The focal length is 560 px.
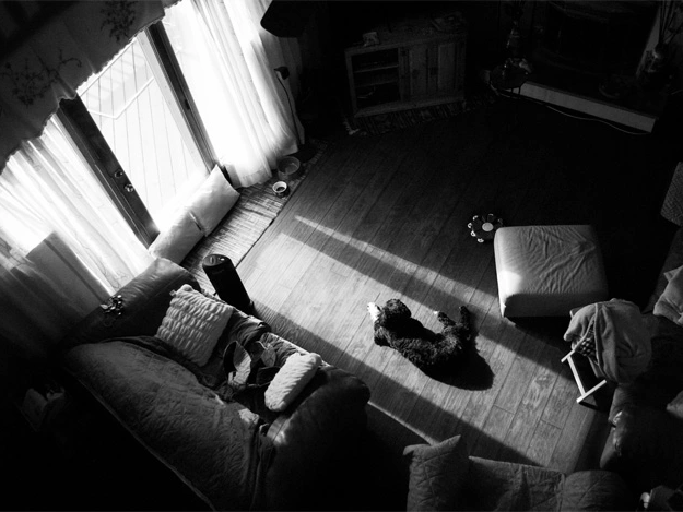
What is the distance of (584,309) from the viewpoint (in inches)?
109

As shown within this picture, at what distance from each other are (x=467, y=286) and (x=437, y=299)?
0.71 feet

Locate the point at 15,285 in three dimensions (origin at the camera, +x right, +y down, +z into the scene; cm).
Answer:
(-160, 15, 278)

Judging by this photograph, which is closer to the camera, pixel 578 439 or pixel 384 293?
pixel 578 439

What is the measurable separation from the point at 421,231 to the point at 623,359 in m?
1.67

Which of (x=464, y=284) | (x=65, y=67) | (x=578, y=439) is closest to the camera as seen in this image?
(x=65, y=67)

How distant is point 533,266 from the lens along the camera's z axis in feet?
10.9

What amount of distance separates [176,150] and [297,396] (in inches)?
106

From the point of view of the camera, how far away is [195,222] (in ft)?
13.1

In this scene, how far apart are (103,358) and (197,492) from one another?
83 centimetres

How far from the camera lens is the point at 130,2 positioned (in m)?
2.65

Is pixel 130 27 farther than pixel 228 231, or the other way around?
pixel 228 231

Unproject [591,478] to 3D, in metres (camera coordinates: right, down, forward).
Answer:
(1.07, 0.95, 2.37)

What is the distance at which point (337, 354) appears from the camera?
3421mm

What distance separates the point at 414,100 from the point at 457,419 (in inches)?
107

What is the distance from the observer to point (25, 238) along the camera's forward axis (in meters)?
2.83

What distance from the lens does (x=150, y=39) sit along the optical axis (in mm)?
3366

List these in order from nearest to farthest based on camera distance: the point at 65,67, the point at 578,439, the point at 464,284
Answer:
the point at 65,67
the point at 578,439
the point at 464,284

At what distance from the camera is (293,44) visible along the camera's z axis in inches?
168

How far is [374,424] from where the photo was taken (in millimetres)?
3130

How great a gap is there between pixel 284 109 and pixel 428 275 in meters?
1.72

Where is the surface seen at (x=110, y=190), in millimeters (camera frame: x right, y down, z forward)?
(-1384, -394, 3386)
